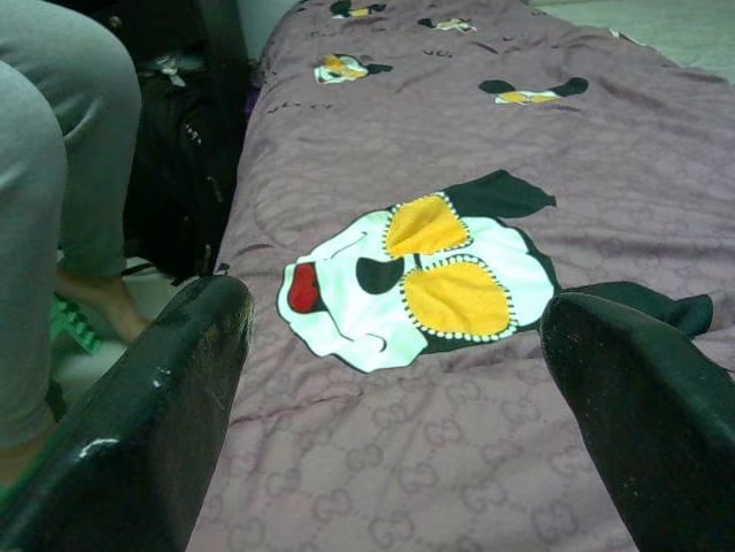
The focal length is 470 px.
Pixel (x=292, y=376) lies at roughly 26 cm from the camera.
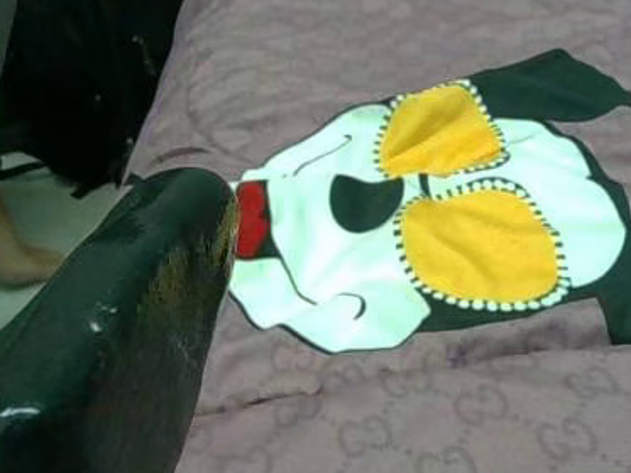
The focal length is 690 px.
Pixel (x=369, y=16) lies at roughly 50 cm from the camera.
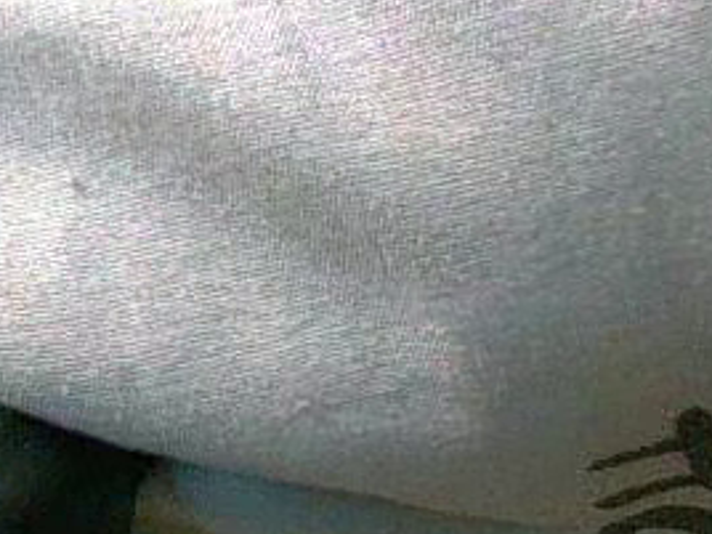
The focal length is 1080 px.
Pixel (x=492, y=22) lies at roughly 7 cm from the camera.
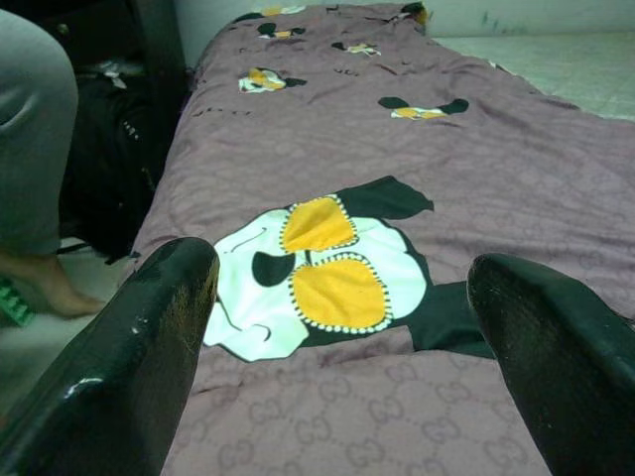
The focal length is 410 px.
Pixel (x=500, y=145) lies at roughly 51 cm from the camera.
